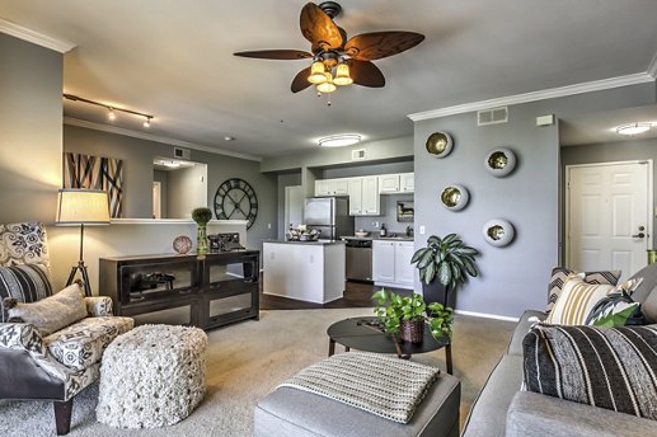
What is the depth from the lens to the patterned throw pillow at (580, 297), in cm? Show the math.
Opposite edges: (580, 274), (555, 325)
Actual size parallel to the image plane ≈ 30.3 cm
Size in pixels = √((580 − 555)² + (325 − 274)²) = 57 px
Focal length ≈ 350 px
Distance = focal length × actual size / size in pixels = 350 × 30.3 / 57 = 186.1 cm
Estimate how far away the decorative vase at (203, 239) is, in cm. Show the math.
Opposite edges: (202, 224), (202, 254)
Actual size parallel to the image plane ≈ 33.0 cm
Size in pixels = 254 − 224 = 30 px
Distance = focal length × actual size / size in pixels = 350 × 33.0 / 30 = 385.0 cm
